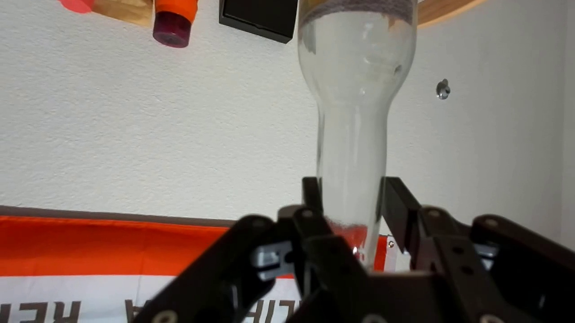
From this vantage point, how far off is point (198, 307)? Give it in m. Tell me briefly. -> Point (198, 307) is at a depth of 0.082 m.
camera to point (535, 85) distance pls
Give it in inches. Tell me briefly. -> The z-distance from the camera to point (535, 85) is 57.8 in.
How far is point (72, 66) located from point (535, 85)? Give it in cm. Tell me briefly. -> The distance from point (72, 66) to point (535, 85) is 173.8 cm.
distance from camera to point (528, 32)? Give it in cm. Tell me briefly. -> In this image, the depth of point (528, 32) is roughly 144.1 cm.
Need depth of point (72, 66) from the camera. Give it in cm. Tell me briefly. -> In this image, the depth of point (72, 66) is roughly 72.1 cm.
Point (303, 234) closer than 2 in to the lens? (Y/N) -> N
